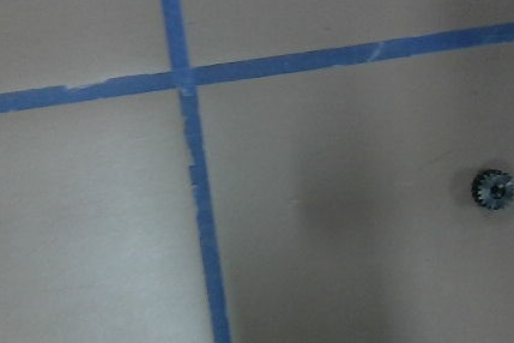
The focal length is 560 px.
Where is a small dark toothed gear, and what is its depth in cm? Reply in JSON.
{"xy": [494, 187], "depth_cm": 30.5}
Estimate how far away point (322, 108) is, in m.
0.30
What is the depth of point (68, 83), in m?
0.30
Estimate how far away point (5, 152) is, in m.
0.30
